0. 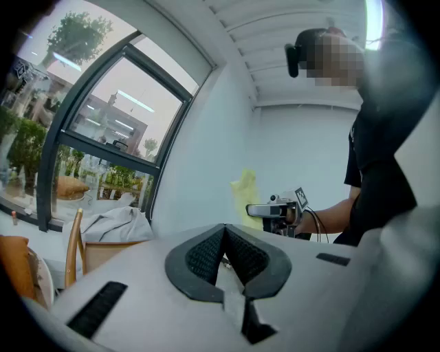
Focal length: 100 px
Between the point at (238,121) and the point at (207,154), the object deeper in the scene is the point at (238,121).
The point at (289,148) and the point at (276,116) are 646 millimeters apart.
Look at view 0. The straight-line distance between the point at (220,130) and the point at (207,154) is 322 millimeters.
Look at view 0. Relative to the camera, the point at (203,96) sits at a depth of 896 millimeters.
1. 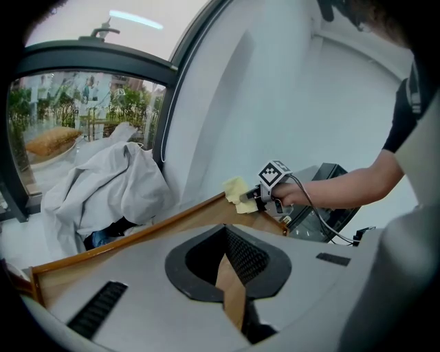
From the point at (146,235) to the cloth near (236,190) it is 317 millimeters.
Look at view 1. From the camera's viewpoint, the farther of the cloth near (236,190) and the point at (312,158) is the point at (312,158).
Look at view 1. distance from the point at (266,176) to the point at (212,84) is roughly 354 millimeters
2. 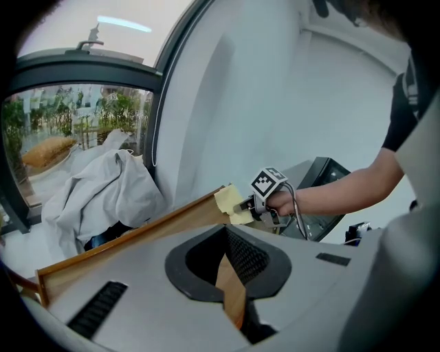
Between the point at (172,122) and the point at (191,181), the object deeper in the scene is the point at (191,181).
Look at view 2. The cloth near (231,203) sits 359 millimeters from the camera.
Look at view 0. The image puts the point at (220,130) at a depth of 1052 millimeters.
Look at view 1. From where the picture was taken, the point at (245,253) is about 71 millimeters away.
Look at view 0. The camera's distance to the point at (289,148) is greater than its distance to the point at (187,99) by 392 millimeters.
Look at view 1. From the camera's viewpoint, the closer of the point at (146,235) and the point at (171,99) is the point at (146,235).
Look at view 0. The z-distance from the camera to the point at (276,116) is 1511 millimeters.
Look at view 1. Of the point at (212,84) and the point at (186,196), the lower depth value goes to the point at (212,84).
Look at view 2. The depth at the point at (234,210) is 347 millimeters.
